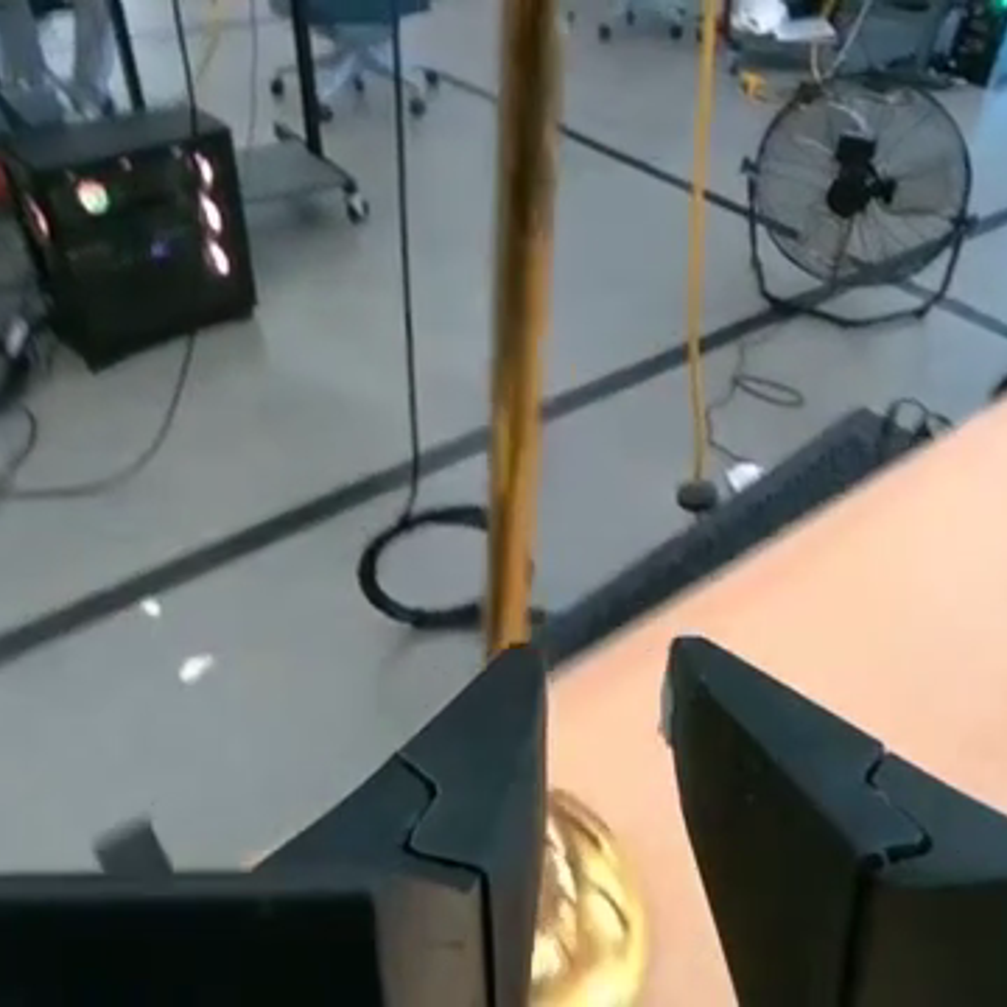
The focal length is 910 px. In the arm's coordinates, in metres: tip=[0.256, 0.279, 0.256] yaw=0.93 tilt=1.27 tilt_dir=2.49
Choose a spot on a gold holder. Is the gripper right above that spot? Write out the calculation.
Gold holder: pixel (586, 963)
Where the gripper would land: below the picture
Offset right in the picture ≈ 0.009 m
Offset up in the picture ≈ 0.018 m
Picture right, in the arm's axes = (cos(yaw), sin(yaw)) = (cos(0.93), sin(0.93)) = (0.598, 0.802)
Picture up, in the arm's axes = (-sin(yaw), cos(yaw)) = (-0.802, 0.598)
Move = offset right × picture right + offset up × picture up = 0.009 × (0.598, 0.802) + 0.018 × (-0.802, 0.598) = (-0.009, 0.018) m
New position = tip + move = (0.256, 0.279) + (-0.009, 0.018) = (0.247, 0.297) m
Distance to move = √((-0.009)² + 0.018²) = 0.02012 m
Lined up (within 0.02 m)? 0.02012 ≥ 0.02, so no
